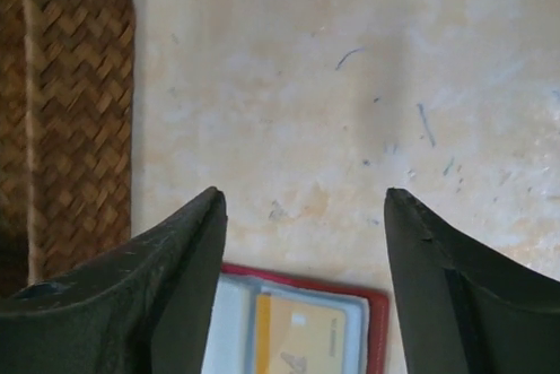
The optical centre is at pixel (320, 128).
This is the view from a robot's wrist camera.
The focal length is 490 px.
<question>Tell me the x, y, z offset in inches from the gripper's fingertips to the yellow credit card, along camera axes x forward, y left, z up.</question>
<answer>[5.5, 0.3, -4.3]</answer>
